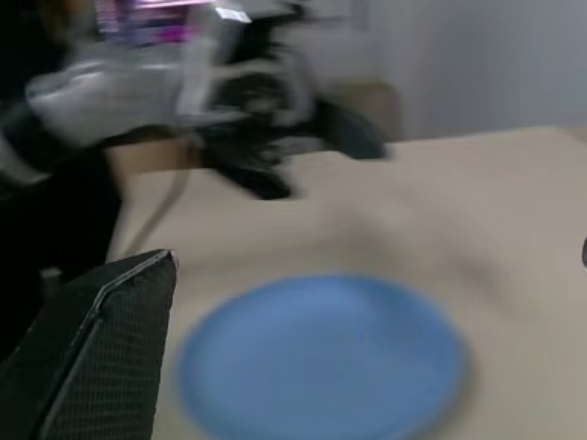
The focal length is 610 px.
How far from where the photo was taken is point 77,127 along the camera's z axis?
464mm

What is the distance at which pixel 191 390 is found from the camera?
0.405 metres

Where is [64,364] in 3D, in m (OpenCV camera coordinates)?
(-0.024, 0.015, 0.065)

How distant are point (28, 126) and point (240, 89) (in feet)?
0.602

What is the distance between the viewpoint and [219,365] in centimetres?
42.9

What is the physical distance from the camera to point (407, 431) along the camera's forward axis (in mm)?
344

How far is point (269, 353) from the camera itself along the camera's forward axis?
436mm

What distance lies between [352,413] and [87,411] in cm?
32.6

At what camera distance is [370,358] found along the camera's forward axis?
1.378 feet

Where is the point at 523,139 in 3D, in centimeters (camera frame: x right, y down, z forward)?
(31.8, -11.1, 81.2)

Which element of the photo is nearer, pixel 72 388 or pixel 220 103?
pixel 72 388

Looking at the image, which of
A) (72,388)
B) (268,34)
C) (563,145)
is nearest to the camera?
(72,388)

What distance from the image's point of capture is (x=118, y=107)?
460 millimetres

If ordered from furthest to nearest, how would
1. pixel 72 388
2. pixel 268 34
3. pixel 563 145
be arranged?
1. pixel 563 145
2. pixel 268 34
3. pixel 72 388

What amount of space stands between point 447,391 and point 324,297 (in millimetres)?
135

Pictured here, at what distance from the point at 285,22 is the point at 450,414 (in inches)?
10.41

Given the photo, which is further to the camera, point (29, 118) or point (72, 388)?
point (29, 118)

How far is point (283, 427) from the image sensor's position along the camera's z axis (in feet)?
1.205

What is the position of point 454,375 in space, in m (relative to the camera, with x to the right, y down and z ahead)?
(0.104, 0.100, 0.379)

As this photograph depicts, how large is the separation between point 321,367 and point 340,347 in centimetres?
2.5

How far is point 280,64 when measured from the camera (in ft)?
1.252

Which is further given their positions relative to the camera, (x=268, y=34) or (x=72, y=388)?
(x=268, y=34)
